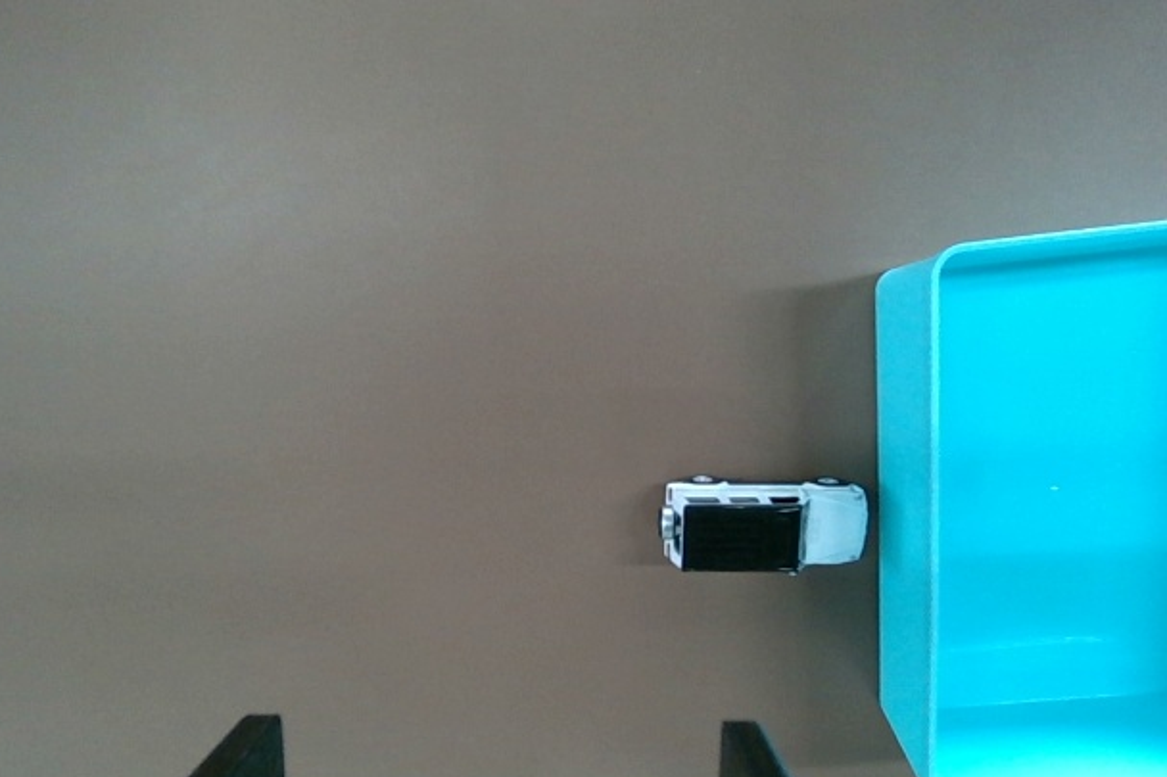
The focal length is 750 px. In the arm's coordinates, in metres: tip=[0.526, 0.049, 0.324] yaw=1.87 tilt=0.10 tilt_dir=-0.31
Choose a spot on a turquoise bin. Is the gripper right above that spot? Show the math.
Turquoise bin: pixel (897, 576)
Spot straight below the gripper: (563, 458)
Gap right in the picture ≈ 0.203 m
Gap up in the picture ≈ -0.066 m
Picture right, in the arm's axes = (cos(yaw), sin(yaw)) = (cos(1.87), sin(1.87)) = (-0.295, 0.956)
Picture up, in the arm's axes = (-sin(yaw), cos(yaw)) = (-0.956, -0.295)
Move = gap right × picture right + gap up × picture up = 0.203 × (-0.295, 0.956) + (-0.066) × (-0.956, -0.295) = (0.003, 0.214) m
Goal = tip + move = (0.526, 0.049) + (0.003, 0.214) = (0.529, 0.263) m
Length of the move = √(0.003² + 0.214²) = 0.214 m
Lined up (within 0.02 m)? 0.214 ≥ 0.02, so no
